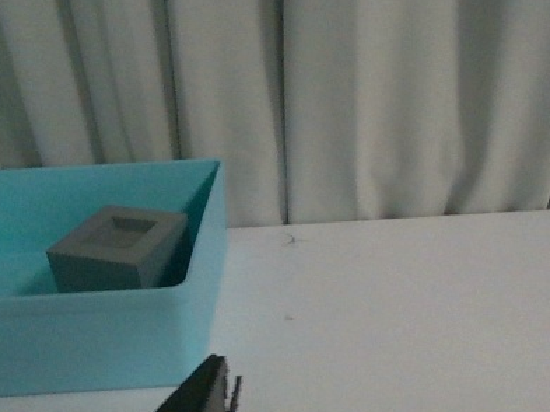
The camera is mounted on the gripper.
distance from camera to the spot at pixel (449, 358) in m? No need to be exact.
0.47
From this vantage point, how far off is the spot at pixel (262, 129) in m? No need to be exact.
0.63
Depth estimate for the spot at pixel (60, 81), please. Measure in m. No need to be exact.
0.60
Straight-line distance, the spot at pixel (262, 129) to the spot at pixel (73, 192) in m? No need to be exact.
0.22
